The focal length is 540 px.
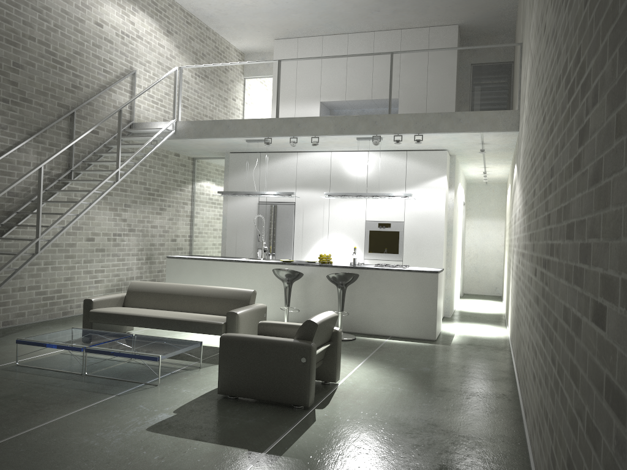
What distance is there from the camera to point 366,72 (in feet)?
39.6

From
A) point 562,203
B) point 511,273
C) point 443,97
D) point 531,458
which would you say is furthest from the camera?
point 443,97

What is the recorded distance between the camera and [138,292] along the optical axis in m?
7.11

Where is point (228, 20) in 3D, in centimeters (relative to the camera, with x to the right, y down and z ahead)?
(-184, -465, 1176)

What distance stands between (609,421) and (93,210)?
8693 mm

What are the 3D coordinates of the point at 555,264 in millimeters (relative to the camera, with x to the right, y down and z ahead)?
(1203, 148, 2697)

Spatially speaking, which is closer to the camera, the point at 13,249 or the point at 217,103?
the point at 13,249

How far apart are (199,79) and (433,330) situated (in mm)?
7605

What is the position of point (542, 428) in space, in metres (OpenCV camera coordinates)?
(1.27, 1.07, 3.01)

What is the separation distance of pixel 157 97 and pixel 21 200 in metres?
3.76

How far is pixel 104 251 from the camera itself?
9146mm

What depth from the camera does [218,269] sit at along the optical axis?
8663 millimetres

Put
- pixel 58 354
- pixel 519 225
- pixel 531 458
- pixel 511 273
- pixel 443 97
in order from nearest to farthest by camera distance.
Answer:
pixel 531 458, pixel 58 354, pixel 519 225, pixel 511 273, pixel 443 97

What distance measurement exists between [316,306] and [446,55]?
6570mm

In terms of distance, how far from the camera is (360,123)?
838 cm

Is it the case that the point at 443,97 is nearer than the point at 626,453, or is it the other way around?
the point at 626,453

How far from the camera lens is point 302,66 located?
12547 mm

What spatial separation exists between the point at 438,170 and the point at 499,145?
1.09 m

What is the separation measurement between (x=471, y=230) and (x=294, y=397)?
37.4 ft

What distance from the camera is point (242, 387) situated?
4519 millimetres

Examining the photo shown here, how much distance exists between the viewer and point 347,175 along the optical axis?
998 centimetres

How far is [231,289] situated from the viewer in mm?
6783
